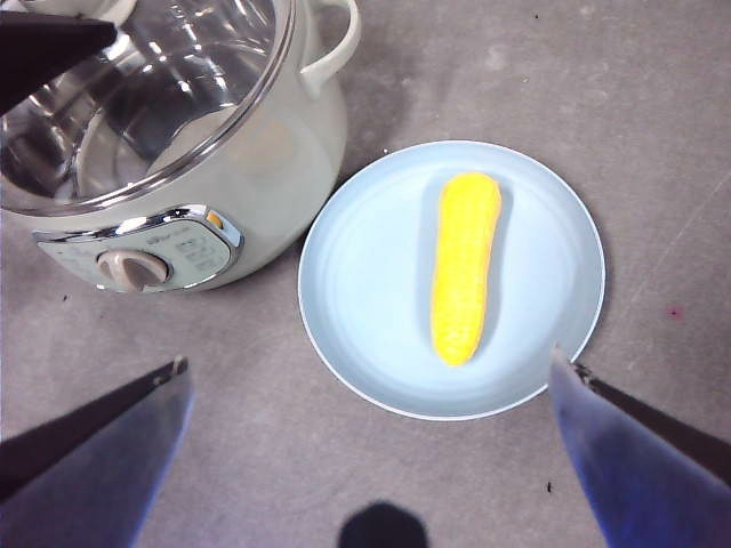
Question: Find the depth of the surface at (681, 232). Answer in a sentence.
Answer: It's about 0.343 metres away.

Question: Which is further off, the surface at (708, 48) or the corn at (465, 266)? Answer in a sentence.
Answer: The surface at (708, 48) lies farther out.

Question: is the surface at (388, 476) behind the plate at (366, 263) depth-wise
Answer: no

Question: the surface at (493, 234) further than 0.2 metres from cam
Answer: yes

